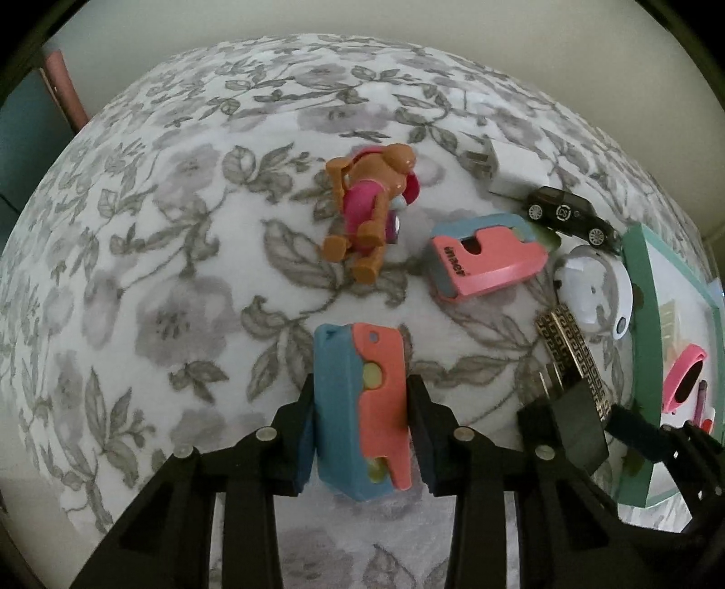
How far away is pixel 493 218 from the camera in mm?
143

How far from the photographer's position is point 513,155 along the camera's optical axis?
154mm

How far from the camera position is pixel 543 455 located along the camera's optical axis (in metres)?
0.063

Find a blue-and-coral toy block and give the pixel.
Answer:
(363,408)

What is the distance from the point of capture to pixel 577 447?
90 mm

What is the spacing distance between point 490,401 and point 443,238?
0.086m

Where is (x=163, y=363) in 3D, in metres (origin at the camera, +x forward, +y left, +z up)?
(0.124, 0.109, -0.029)

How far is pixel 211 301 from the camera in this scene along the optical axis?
0.137 meters

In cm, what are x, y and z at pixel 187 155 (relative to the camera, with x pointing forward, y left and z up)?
(17.5, 14.7, 13.2)

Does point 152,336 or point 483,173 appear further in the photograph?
point 483,173

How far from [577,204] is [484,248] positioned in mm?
75

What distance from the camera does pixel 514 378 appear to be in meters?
0.131

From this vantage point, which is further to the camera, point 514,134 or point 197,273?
point 514,134

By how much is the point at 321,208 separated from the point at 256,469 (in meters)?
0.141

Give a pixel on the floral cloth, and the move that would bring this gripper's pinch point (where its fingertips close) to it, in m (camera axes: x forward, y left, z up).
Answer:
[159,295], offset (0.006, 0.122, 0.045)

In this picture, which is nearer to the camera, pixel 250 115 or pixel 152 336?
pixel 152 336

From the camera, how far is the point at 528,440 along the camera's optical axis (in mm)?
115

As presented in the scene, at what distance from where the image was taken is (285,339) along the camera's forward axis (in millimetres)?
133

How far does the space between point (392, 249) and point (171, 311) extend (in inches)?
5.20
